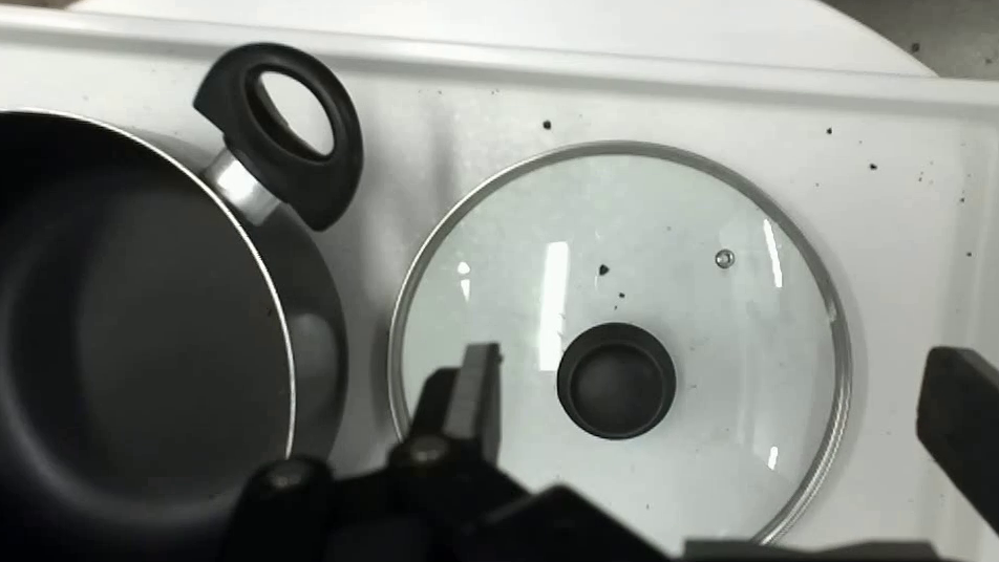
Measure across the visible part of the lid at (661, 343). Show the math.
Physical size ~ 24.3 cm
Opposite edges: (426, 244), (844, 420)
Size in pixels = sqrt((844 - 426)**2 + (420 - 244)**2) = 454 px
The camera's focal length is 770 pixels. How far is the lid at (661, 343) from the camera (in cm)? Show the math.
Distance = focal length * physical size / size in pixels = 770 * 24.3 / 454 = 41.2 cm
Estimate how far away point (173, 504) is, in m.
0.442
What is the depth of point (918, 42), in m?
1.094
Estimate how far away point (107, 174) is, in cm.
40.7
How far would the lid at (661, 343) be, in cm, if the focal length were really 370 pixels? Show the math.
Distance = focal length * physical size / size in pixels = 370 * 24.3 / 454 = 19.8 cm
